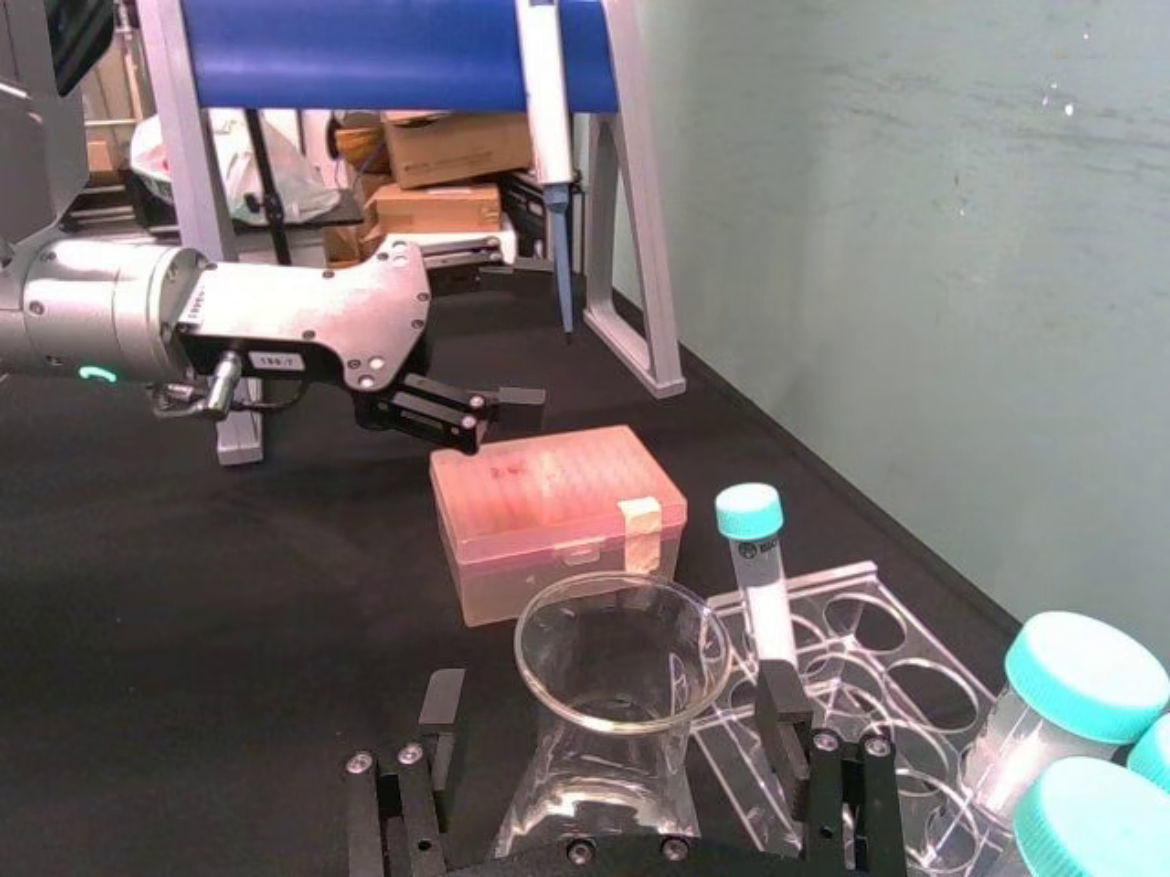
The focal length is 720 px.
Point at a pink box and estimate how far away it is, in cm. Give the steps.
Pixel: (542, 510)
Endpoints: (444, 540), (683, 495)
Size in pixels = sqrt((683 - 444)^2 + (540 - 495)^2) = 243 px
Actual size: about 11.9 cm
Distance from the camera = focal length * actual size / size in pixels = 720 * 11.9 / 243 = 35.3 cm
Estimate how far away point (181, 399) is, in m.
0.307
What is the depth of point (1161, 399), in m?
0.615
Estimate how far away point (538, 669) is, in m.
0.157
